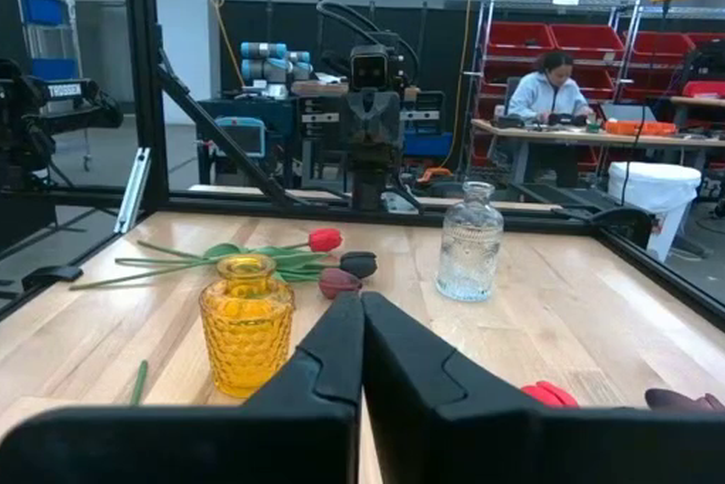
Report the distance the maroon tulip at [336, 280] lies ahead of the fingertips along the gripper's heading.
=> 35.3cm
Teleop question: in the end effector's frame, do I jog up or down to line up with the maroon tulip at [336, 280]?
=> down
